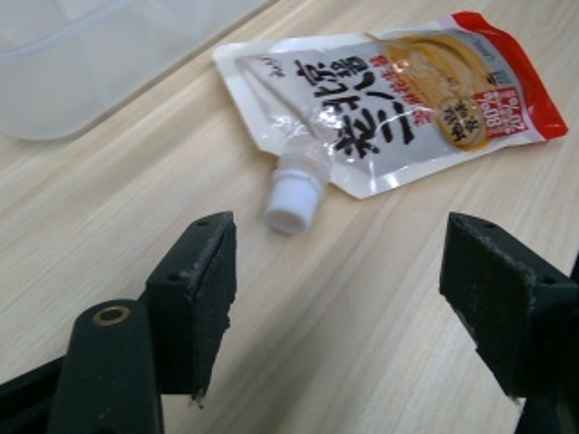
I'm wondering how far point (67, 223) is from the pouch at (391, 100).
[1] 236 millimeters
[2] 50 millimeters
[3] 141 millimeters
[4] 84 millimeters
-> 3
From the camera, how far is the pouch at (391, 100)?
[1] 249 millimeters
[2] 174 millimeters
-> 2
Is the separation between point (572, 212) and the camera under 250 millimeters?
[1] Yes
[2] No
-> 1
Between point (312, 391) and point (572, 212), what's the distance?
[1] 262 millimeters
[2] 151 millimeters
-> 2
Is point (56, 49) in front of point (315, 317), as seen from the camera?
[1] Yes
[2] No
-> 1
